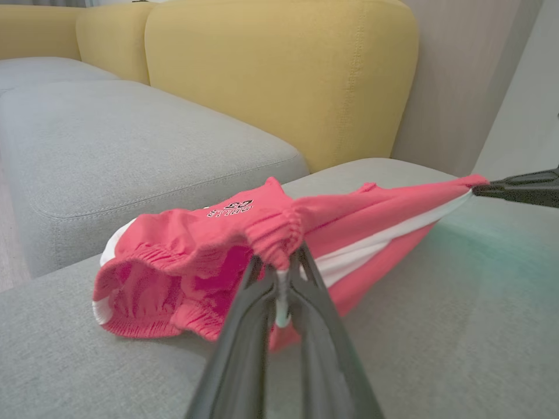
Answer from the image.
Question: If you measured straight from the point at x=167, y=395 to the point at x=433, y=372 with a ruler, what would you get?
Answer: 0.171 meters.

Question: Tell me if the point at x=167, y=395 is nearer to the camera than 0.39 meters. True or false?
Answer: True.

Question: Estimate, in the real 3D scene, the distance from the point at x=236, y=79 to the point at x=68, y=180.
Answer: 0.589 meters.

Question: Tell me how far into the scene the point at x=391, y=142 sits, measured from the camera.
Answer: 0.854 meters.

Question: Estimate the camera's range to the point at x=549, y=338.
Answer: 0.220 meters.

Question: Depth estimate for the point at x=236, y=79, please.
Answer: 0.877 meters.

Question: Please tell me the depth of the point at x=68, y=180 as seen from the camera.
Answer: 0.448 meters.

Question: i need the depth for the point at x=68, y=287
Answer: 0.236 meters.

